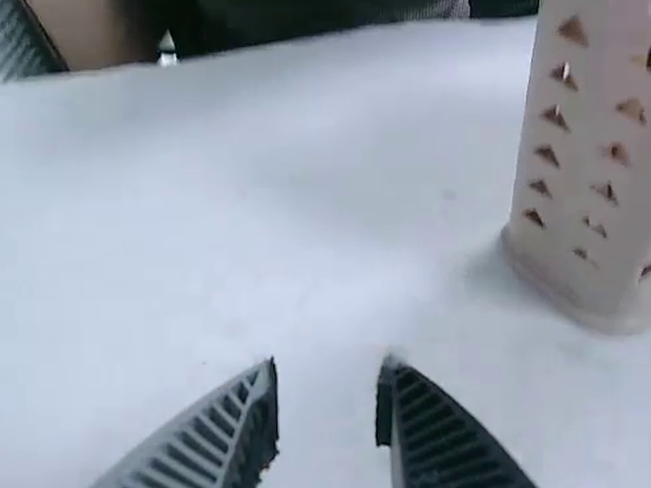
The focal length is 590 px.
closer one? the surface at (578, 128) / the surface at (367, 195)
the surface at (578, 128)
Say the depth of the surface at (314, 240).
roughly 254 millimetres
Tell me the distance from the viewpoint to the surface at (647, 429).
roughly 185 millimetres
